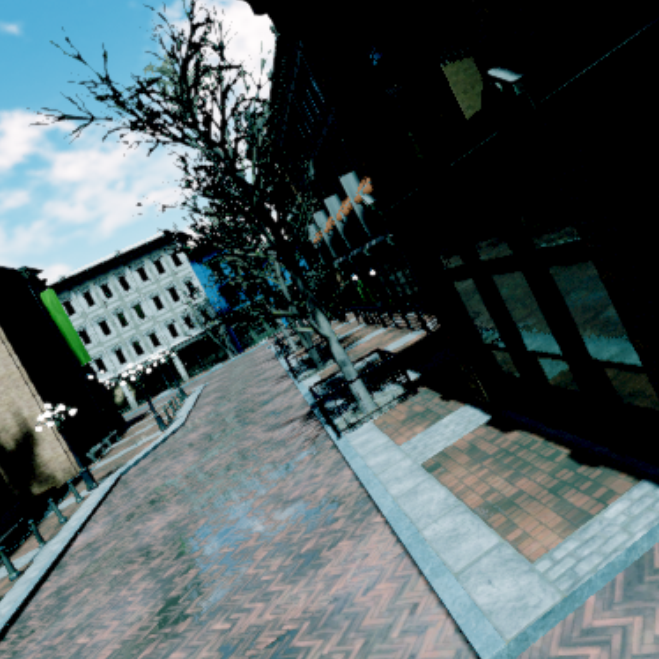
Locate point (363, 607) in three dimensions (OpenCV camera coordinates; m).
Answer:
(0.45, 3.12, 6.81)

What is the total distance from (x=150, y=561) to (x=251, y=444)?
17.9 ft

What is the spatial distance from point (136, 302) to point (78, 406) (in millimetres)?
22378

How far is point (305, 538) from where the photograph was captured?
9417 mm

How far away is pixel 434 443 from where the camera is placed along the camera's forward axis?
9.73 meters

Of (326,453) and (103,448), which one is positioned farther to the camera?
(103,448)

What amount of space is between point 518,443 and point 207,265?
5120 cm

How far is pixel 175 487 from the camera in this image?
693 inches

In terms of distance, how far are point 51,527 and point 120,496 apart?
236 centimetres

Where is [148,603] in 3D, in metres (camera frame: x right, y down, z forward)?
(-2.86, 4.46, 10.46)

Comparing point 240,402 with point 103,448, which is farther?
point 103,448

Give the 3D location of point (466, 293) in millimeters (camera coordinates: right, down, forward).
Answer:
(2138, -561, 8519)

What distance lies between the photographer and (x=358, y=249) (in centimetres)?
3128

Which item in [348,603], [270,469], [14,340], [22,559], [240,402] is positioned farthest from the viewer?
[14,340]

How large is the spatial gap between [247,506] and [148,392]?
46799 mm

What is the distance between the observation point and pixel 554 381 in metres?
7.33

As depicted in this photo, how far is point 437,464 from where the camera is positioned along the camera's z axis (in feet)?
29.3

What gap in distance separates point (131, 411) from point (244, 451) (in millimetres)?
40855

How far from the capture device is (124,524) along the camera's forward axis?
1661 centimetres

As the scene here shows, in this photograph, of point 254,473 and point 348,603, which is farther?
point 254,473

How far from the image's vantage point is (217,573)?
10.0 meters

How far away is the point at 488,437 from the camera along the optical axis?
346 inches

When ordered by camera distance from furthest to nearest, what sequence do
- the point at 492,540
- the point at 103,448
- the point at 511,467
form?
1. the point at 103,448
2. the point at 511,467
3. the point at 492,540
